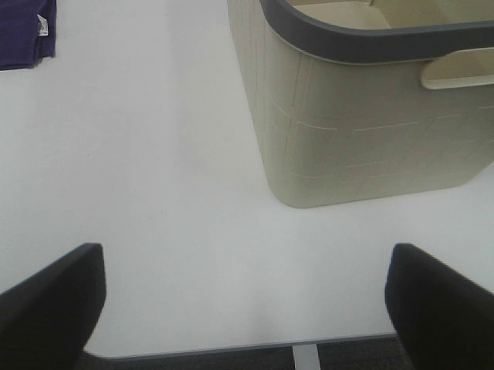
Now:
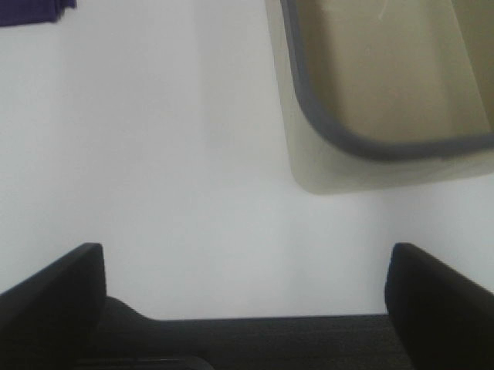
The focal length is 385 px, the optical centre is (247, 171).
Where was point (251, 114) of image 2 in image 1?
[223, 138]
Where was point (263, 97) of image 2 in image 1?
[234, 123]
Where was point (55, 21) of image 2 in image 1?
[32, 67]
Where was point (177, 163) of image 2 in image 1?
[146, 183]
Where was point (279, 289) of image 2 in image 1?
[261, 311]
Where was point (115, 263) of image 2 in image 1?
hidden
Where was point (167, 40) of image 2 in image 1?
[141, 80]
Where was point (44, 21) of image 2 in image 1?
[21, 68]
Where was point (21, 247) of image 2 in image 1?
out of view
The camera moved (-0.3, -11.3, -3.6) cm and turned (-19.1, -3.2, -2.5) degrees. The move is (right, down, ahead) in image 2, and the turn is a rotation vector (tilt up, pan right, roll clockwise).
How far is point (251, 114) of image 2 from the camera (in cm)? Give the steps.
Match in image 1: (223, 138)
Lens distortion: small
Without the rotation = (223, 138) rotated by (19.1, 3.2, 2.5) degrees = (248, -1)
Disparity in y = -1 − 114 = -115 px
Pixels from centre = -1 − 171 = -172 px
Depth = (focal length × move down − pixels from centre × move ahead) ÷ disparity = (385 × (-11.3) − (-172) × (-3.6)) ÷ (-115) = (-4350.5 − 619.2) ÷ (-115) = -4969.7 ÷ (-115) = 43.2 cm
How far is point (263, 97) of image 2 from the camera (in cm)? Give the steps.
Match in image 1: (234, 123)
Lens distortion: small
Without the rotation = (234, 123) rotated by (19.1, 3.2, 2.5) degrees = (261, -19)
Disparity in y = -19 − 97 = -116 px
Pixels from centre = -19 − 171 = -190 px
Depth = (focal length × move down − pixels from centre × move ahead) ÷ disparity = (385 × (-11.3) − (-190) × (-3.6)) ÷ (-116) = (-4350.5 − 684) ÷ (-116) = -5034.5 ÷ (-116) = 43.4 cm
